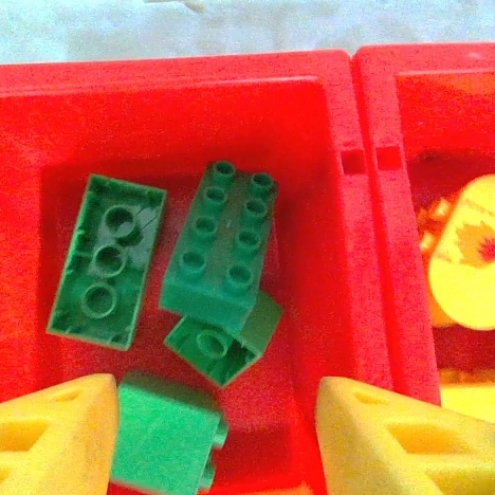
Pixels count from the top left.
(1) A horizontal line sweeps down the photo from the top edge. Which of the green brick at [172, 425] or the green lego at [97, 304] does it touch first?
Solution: The green lego.
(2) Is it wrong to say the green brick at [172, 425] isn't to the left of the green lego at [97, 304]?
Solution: No.
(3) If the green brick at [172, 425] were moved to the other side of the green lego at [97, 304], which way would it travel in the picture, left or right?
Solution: Left.
